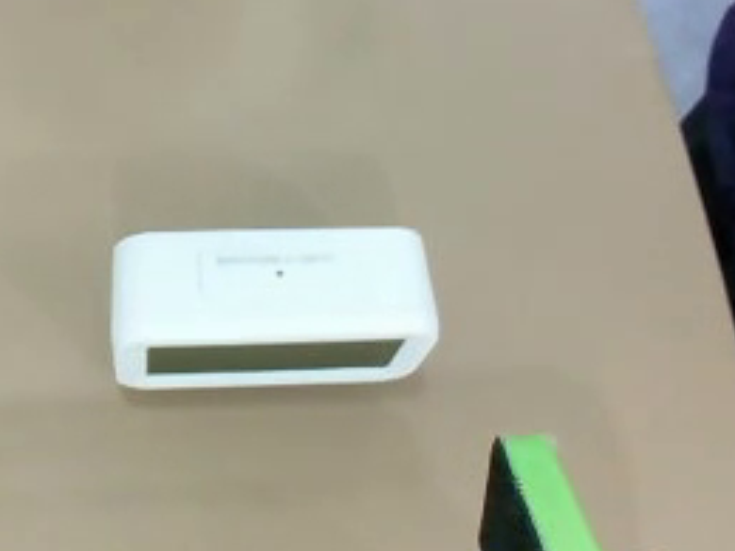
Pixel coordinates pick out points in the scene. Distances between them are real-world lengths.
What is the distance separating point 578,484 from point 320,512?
12.5 centimetres

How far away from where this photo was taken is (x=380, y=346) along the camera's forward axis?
0.427 meters

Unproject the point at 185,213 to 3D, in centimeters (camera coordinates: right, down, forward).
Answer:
(-8.8, -3.0, 49.5)

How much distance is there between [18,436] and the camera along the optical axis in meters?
0.439

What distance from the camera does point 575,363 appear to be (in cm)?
50.7

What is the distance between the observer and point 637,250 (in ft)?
1.763

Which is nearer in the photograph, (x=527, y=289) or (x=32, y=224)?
(x=32, y=224)

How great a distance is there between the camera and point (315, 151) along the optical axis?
52.1 centimetres

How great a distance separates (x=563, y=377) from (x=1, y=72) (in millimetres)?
325

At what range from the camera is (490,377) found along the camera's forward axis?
49.6 cm

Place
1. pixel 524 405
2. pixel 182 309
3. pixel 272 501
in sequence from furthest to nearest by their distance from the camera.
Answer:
pixel 524 405 → pixel 272 501 → pixel 182 309

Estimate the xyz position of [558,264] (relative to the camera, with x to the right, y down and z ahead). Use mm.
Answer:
(98, -5, 525)

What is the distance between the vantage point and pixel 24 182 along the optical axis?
483 millimetres

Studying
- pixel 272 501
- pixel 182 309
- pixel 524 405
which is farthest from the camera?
pixel 524 405

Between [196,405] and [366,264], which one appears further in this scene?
[196,405]

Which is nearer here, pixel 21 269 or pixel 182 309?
pixel 182 309

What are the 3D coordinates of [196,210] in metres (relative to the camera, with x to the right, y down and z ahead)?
(-0.083, -0.031, 0.496)

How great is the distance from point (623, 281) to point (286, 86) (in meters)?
0.204

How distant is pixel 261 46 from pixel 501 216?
155 mm

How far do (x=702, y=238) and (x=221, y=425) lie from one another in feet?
0.913

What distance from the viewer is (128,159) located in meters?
0.499

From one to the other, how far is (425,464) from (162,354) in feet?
0.453

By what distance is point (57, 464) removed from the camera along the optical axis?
438 millimetres
